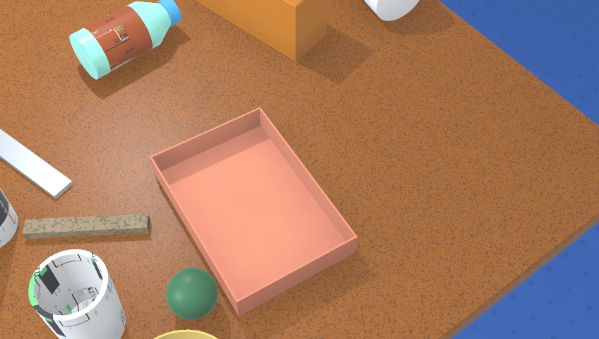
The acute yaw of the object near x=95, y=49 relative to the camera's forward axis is 48°.
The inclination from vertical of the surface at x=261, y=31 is 0°.
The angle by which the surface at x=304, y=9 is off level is 90°.
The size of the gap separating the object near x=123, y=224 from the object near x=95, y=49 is 16.6 cm.
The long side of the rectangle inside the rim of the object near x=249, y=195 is 16.8 cm.
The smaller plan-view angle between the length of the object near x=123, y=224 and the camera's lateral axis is 4°.
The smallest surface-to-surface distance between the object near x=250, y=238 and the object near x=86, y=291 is 8.0 cm.
